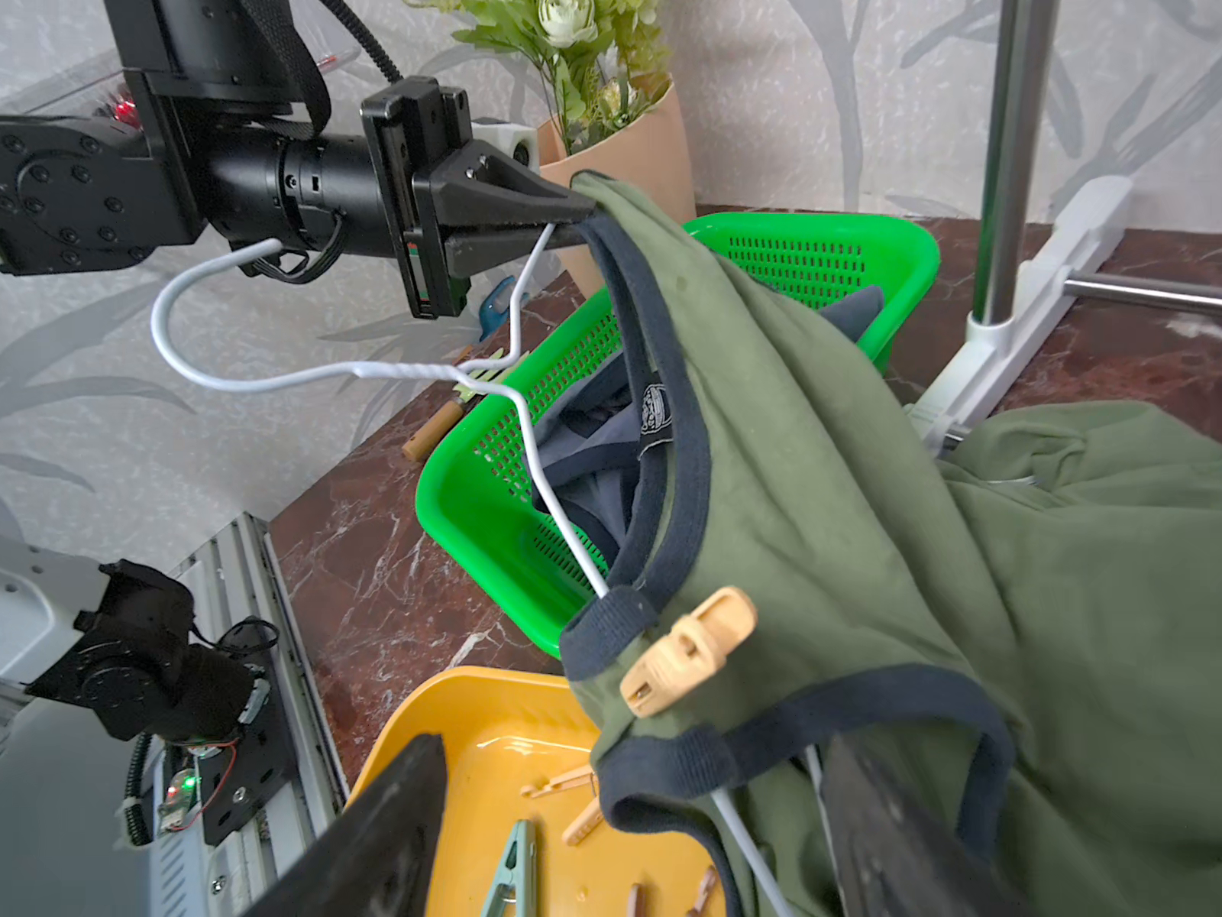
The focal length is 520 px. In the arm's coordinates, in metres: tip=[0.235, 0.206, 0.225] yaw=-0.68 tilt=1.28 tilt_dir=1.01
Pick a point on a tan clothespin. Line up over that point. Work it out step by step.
Tan clothespin: at (685, 657)
Going straight down, the gripper lands at: (749, 864)
Offset right in the picture ≈ 0.006 m (measured in the arm's xy plane; from this camera angle, the point appears left of the landing spot)
Offset up in the picture ≈ 0.026 m
Picture right, in the arm's axes = (cos(yaw), sin(yaw)) = (cos(-0.68), sin(-0.68)) = (0.778, -0.629)
Picture up, in the arm's axes = (-sin(yaw), cos(yaw)) = (0.629, 0.778)
Move = offset right × picture right + offset up × picture up = 0.006 × (0.778, -0.629) + 0.026 × (0.629, 0.778) = (0.021, 0.016) m
Goal = tip + move = (0.235, 0.206) + (0.021, 0.016) = (0.256, 0.222) m
Distance to move = √(0.021² + 0.016²) = 0.026 m
Lined up before the move (within 0.02 m)? 0.026 ≥ 0.02, so no
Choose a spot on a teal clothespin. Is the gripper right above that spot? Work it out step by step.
Teal clothespin: at (518, 861)
Going straight down, the gripper lands at: (749, 864)
Offset right in the picture ≈ -0.143 m
Offset up in the picture ≈ 0.023 m
Picture right, in the arm's axes = (cos(yaw), sin(yaw)) = (cos(-0.68), sin(-0.68)) = (0.778, -0.629)
Picture up, in the arm's axes = (-sin(yaw), cos(yaw)) = (0.629, 0.778)
Move = offset right × picture right + offset up × picture up = -0.143 × (0.778, -0.629) + 0.023 × (0.629, 0.778) = (-0.097, 0.108) m
Goal = tip + move = (0.235, 0.206) + (-0.097, 0.108) = (0.138, 0.314) m
Distance to move = √((-0.097)² + 0.108²) = 0.145 m
Lined up (within 0.02 m)? 0.145 ≥ 0.02, so no
